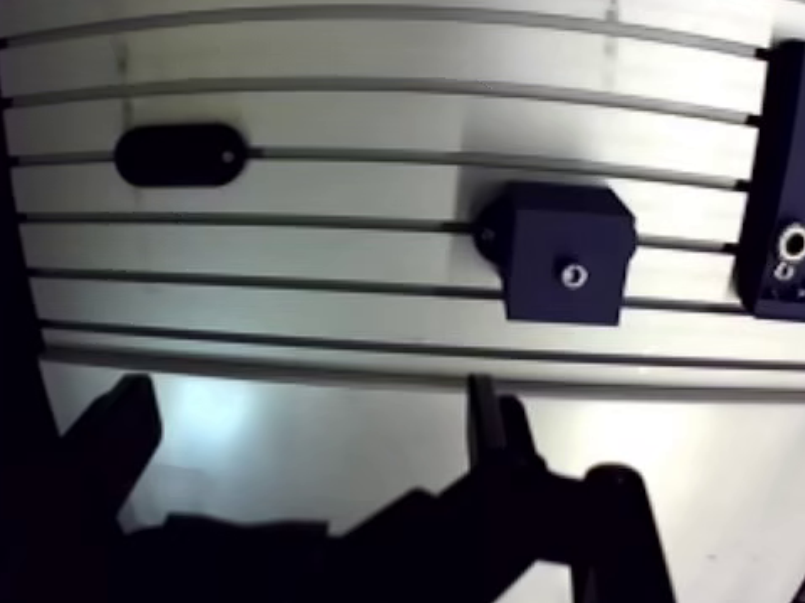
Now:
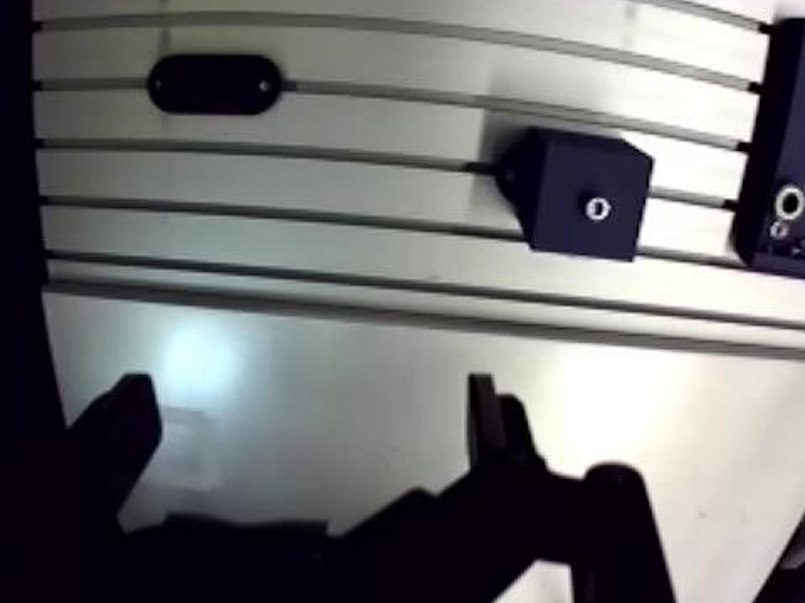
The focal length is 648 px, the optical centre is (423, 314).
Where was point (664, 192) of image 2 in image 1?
[657, 239]
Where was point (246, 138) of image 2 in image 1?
[216, 208]
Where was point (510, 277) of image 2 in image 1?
[497, 336]
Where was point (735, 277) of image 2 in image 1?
[738, 324]
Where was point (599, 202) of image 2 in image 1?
[575, 269]
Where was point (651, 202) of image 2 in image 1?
[642, 252]
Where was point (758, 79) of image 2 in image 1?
[757, 111]
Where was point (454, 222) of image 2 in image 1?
[435, 283]
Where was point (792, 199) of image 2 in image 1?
[797, 239]
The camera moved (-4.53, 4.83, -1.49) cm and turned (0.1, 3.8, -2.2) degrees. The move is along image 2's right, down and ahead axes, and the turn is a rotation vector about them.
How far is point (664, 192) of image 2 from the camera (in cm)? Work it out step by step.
Same point in image 1: (657, 239)
Lens distortion: too large to triangulate
Estimated depth ≈ 48.5 cm
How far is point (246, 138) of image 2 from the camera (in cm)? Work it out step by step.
Same point in image 1: (216, 208)
Lens distortion: too large to triangulate
Estimated depth ≈ 46.2 cm
